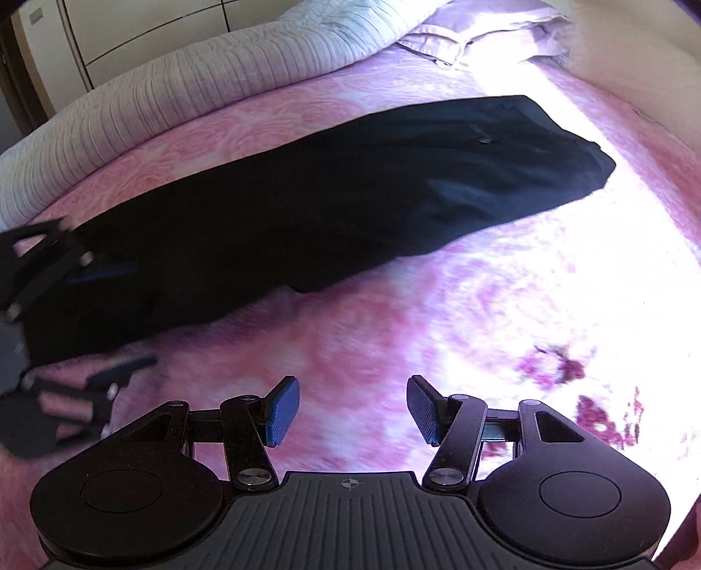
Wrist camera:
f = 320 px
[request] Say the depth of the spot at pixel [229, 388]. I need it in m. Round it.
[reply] Approximately 0.21 metres.
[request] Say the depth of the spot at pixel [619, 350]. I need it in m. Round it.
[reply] Approximately 0.18 metres.
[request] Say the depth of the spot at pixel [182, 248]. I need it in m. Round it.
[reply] Approximately 0.29 metres.
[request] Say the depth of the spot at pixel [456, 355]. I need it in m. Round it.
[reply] Approximately 0.20 metres.
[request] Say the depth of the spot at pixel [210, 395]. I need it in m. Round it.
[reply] Approximately 0.21 metres.
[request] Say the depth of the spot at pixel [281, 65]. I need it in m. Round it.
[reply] Approximately 0.48 metres.
